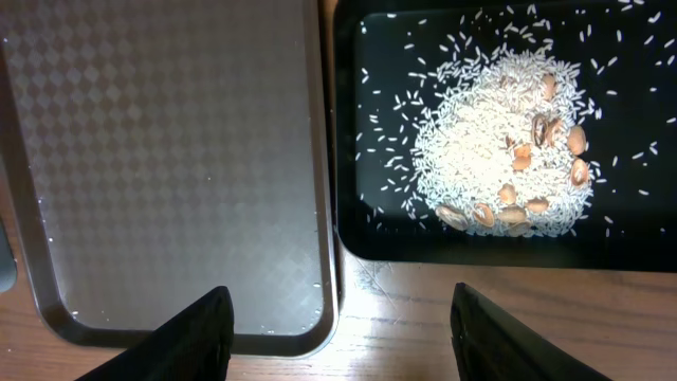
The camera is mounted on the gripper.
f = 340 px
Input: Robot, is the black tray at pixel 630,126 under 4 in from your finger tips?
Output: No
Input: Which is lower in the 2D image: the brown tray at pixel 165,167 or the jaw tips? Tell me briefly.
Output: In the 2D image, the jaw tips appear lower than the brown tray at pixel 165,167.
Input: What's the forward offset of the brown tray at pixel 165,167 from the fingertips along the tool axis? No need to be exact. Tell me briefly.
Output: 8 in forward.
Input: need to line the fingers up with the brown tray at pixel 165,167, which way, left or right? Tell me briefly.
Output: Hmm, left.
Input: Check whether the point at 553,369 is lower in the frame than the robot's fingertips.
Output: Yes.
